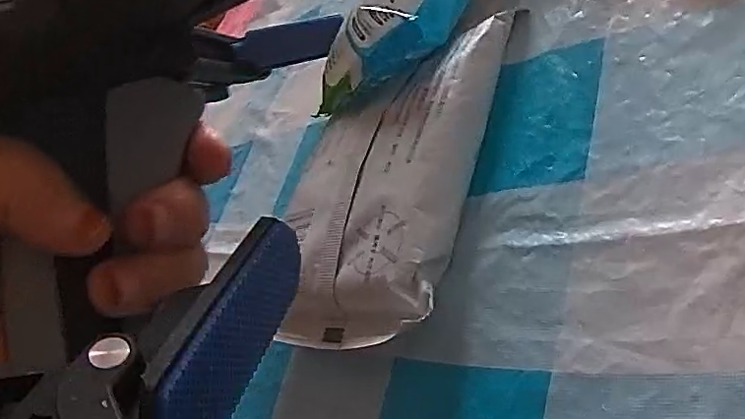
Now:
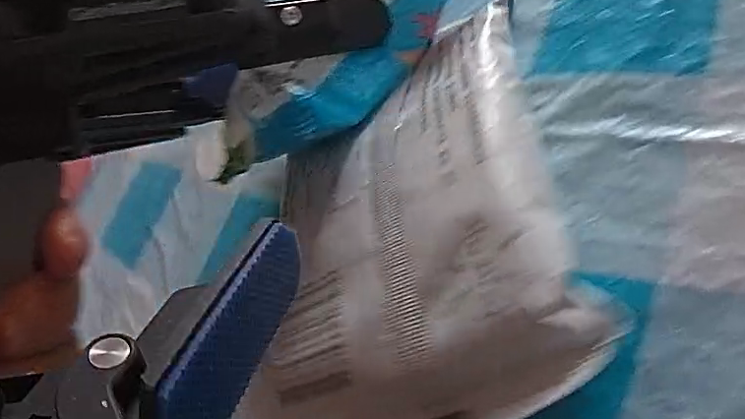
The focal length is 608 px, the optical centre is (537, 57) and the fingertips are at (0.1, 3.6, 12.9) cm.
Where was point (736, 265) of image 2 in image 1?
[615, 350]
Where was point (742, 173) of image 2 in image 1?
[616, 267]
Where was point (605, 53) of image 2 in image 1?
[500, 172]
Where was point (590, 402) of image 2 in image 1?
out of view
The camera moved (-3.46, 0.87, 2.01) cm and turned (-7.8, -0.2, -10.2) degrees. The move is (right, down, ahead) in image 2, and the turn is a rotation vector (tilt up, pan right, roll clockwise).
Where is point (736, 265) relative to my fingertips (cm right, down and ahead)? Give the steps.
Match in image 1: (615, 350)
Lens distortion: too large to triangulate
Estimated depth ≈ 11.9 cm
Right of the camera ≈ 4.2 cm
Down from the camera ≈ 4.4 cm
Offset = (right, down, depth) - fingertips = (4.2, 4.4, 11.9) - (0.1, 3.6, 12.9) = (4.1, 0.8, -1.0) cm
If I closed now, would that point be between the fingertips? maybe
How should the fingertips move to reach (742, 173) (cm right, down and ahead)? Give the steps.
Match in image 1: (616, 267)
Lens distortion: small
Without the rotation = (616, 267) rotated by (7.8, 0.2, 10.2) degrees = (585, 189)
Shift in x = 585 - 742 = -157 px
Pixels from centre = 585 - 537 = 48 px
Depth = (focal length * move right - pixels from centre * move ahead) / shift = (608 * (-3.46) - 48 * 2.01) / (-157) = (-2103.68 - 96.48) / (-157) = -2200.16 / (-157) = 14.0 cm
Right of the camera ≈ 5.0 cm
Down from the camera ≈ 2.8 cm
Offset = (right, down, depth) - fingertips = (5.0, 2.8, 14.0) - (0.1, 3.6, 12.9) = (4.9, -0.8, 1.1) cm
If I closed now, would that point be between the fingertips? maybe
